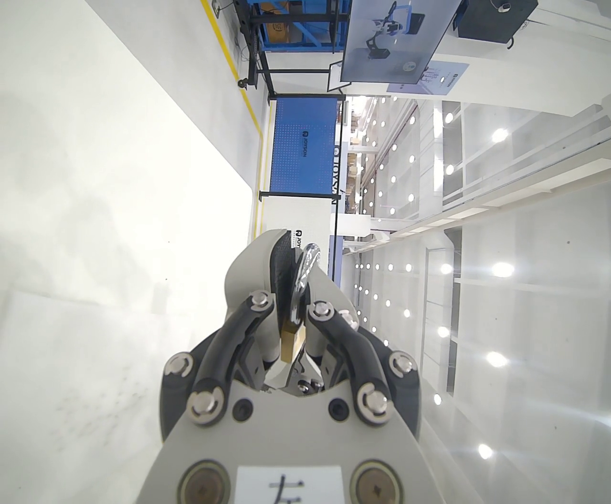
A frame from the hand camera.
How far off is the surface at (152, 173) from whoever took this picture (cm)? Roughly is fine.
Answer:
29 cm.
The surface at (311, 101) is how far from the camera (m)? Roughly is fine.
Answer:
3.36 m.
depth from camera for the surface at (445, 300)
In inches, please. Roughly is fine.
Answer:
263 in.
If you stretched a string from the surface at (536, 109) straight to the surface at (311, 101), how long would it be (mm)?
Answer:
3319 mm.
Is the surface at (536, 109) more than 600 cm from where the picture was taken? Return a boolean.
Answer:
False
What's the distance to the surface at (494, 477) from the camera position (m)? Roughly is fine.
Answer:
4.83 m.
